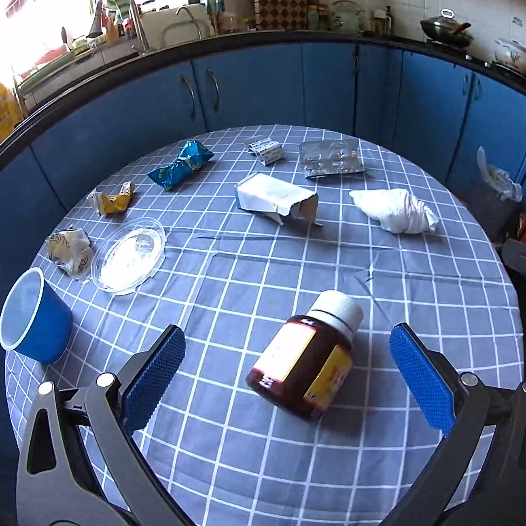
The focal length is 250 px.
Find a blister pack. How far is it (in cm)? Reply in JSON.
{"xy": [330, 159], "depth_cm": 26.9}
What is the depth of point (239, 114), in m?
0.556
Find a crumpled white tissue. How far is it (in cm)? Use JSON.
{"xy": [397, 211], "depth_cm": 19.0}
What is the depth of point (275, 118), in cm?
65.4
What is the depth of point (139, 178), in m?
0.308
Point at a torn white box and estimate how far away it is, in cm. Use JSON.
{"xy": [276, 198], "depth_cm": 19.1}
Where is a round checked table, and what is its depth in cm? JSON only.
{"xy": [247, 267], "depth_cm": 19.4}
